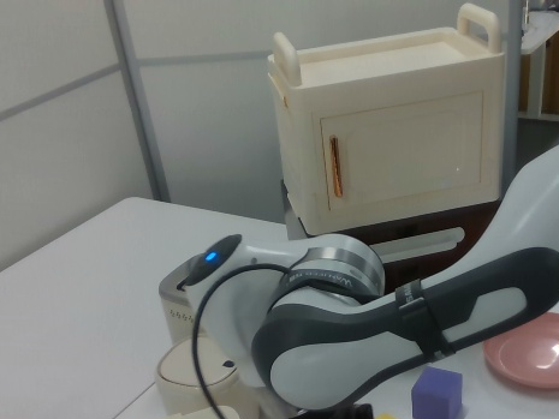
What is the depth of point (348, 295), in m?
0.599
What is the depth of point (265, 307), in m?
0.664
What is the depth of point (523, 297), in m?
0.538
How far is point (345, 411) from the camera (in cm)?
75.3
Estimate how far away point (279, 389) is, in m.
0.583
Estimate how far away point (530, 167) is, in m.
0.576
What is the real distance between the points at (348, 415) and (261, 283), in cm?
18.4
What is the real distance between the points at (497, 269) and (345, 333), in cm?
12.2
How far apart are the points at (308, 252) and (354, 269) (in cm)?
4.7
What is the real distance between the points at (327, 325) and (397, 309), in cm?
5.5
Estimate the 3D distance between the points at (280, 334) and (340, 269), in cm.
8.8
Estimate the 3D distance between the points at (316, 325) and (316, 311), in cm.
1.7
